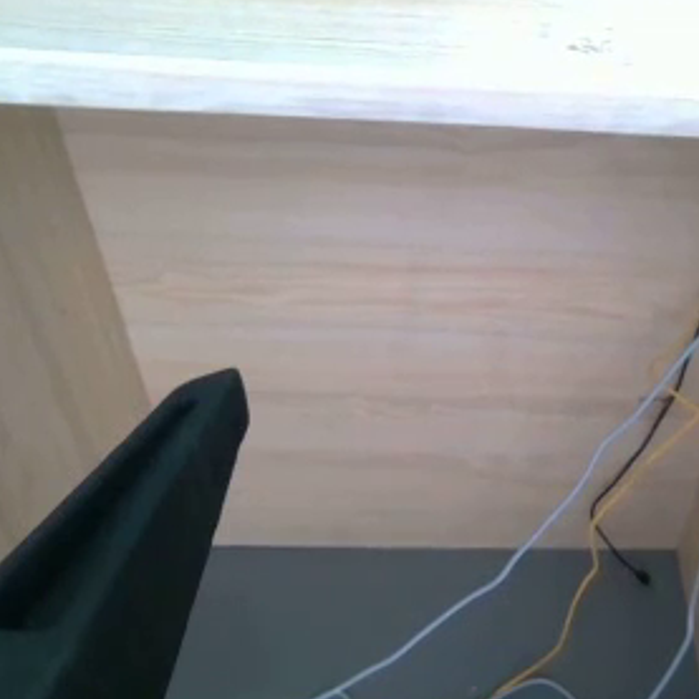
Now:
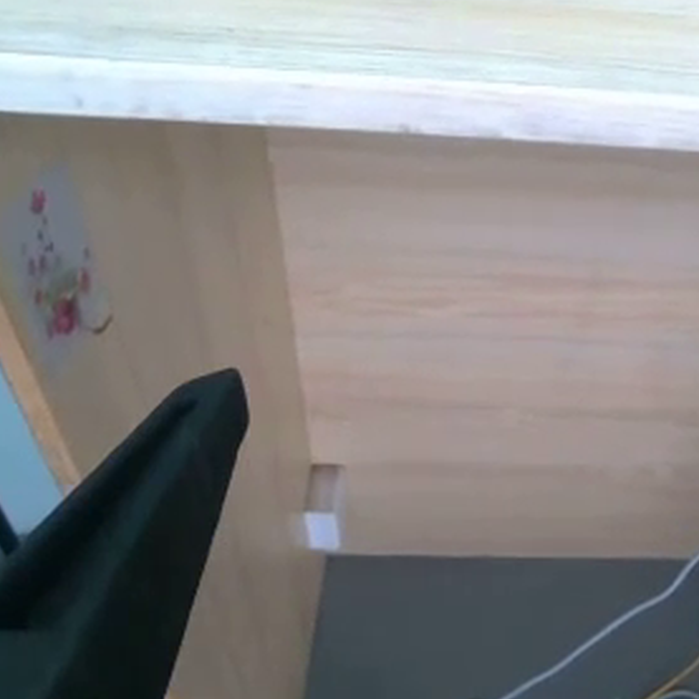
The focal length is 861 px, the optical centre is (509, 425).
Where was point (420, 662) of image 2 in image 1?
[278, 649]
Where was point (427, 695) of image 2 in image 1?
[282, 681]
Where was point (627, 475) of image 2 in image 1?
[484, 463]
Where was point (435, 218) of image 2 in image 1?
[239, 203]
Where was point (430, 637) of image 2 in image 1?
[292, 624]
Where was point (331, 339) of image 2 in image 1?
[161, 325]
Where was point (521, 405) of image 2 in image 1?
[363, 391]
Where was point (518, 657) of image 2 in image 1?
[378, 644]
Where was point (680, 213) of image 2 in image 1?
[483, 196]
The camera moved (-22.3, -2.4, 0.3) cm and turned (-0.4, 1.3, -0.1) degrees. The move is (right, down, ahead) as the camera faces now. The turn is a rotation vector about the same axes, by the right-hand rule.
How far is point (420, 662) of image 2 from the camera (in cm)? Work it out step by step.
In image 1: (278, 649)
Lens distortion: small
Without the rotation = (278, 649) rotated by (0.4, -1.3, 0.1) degrees = (257, 644)
Parallax in x = 257 - 420 = -163 px
Pixels from centre = 257 - 509 = -252 px
Depth = (focal length * move right - pixels from centre * move ahead) / parallax = (861 * (-22.3) - (-252) * 0.3) / (-163) = (-19200.3 - (-75.6)) / (-163) = -19124.7 / (-163) = 117.3 cm
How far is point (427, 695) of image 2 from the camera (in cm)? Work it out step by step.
In image 1: (282, 681)
Lens distortion: small
Without the rotation = (282, 681) rotated by (0.4, -1.3, 0.1) degrees = (261, 676)
Parallax in x = 261 - 427 = -166 px
Pixels from centre = 261 - 509 = -248 px
Depth = (focal length * move right - pixels from centre * move ahead) / parallax = (861 * (-22.3) - (-248) * 0.3) / (-166) = (-19200.3 - (-74.4)) / (-166) = -19125.9 / (-166) = 115.2 cm
